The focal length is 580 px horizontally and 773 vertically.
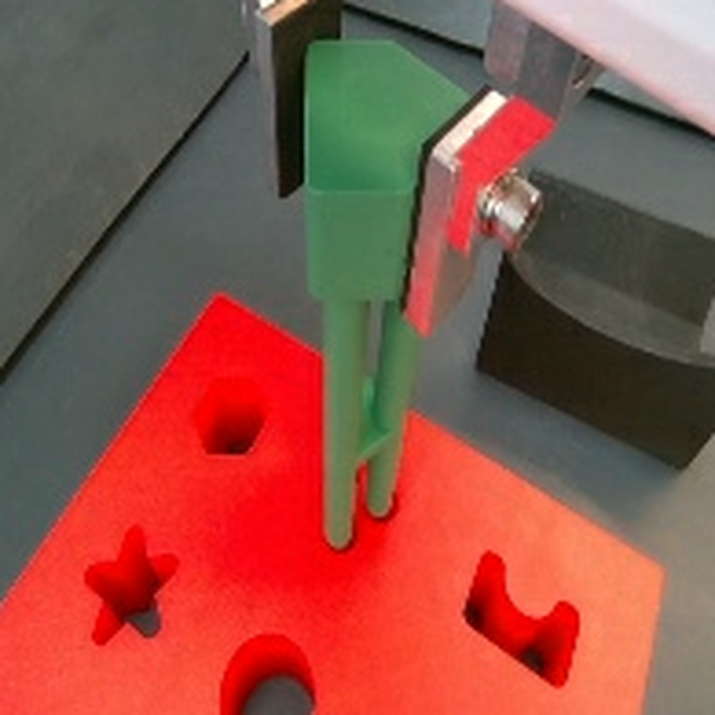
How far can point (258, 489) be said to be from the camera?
0.820 ft

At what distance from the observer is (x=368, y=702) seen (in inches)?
8.42

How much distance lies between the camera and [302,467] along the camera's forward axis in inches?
10.07

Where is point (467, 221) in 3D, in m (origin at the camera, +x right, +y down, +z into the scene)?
(0.021, -0.020, 0.112)

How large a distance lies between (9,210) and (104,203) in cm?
6.2

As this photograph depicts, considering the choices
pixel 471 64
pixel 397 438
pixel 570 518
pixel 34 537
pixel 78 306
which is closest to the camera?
pixel 397 438

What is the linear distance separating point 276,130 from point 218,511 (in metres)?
0.149

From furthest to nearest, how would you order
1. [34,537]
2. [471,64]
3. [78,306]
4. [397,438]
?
1. [471,64]
2. [78,306]
3. [34,537]
4. [397,438]

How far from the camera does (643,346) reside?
0.282 metres

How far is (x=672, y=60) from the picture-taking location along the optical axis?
0.213 feet

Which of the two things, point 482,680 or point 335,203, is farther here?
point 482,680

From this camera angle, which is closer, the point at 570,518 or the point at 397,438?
the point at 397,438

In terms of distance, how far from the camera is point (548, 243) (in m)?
0.373

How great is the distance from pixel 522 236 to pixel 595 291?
0.924 feet

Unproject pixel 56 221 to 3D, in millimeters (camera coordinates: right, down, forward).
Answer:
(-192, -65, 354)

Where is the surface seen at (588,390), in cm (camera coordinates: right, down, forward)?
(12.3, 1.3, 31.4)

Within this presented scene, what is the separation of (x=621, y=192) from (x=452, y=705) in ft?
1.032

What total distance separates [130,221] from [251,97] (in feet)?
0.429

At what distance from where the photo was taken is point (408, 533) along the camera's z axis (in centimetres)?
24.4

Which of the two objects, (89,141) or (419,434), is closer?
(419,434)

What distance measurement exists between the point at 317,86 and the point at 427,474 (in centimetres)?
16.0

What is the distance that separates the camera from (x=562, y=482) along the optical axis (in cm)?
31.3

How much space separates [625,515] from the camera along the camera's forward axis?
30.6 cm
